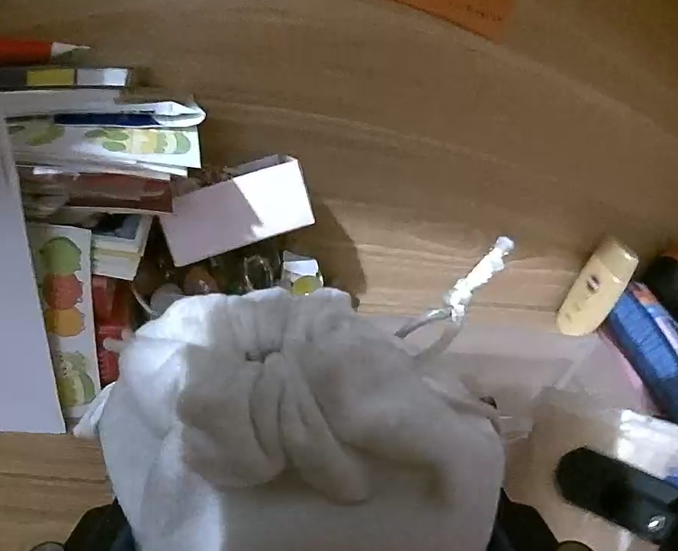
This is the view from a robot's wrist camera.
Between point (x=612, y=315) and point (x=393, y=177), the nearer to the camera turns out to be point (x=393, y=177).
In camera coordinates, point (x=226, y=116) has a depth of 10.2 inches.
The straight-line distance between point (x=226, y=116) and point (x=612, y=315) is 14.1 inches.
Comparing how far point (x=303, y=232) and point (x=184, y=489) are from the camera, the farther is point (x=303, y=232).
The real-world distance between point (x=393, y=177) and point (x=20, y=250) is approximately 9.2 inches.
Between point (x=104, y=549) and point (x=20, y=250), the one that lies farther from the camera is point (x=20, y=250).
